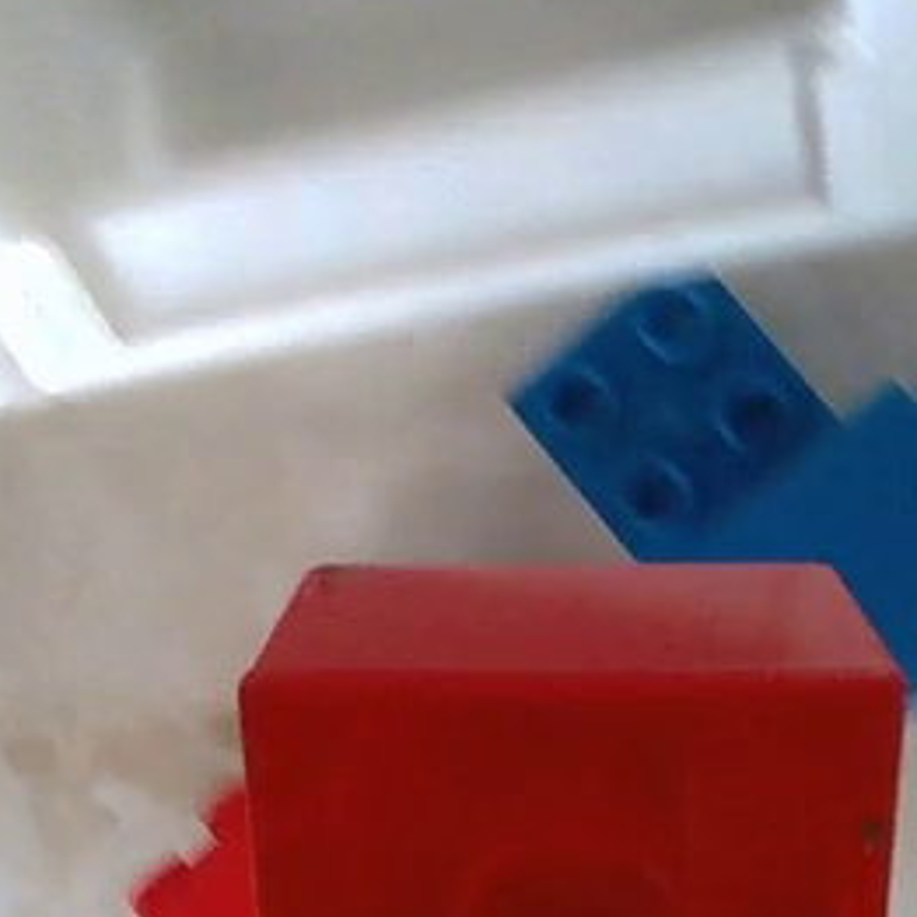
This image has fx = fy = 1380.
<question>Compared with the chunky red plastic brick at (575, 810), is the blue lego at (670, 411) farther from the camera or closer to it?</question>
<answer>farther</answer>
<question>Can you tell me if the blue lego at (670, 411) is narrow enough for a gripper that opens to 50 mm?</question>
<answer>Yes.</answer>
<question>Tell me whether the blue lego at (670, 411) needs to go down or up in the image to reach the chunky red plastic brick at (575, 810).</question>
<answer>down</answer>
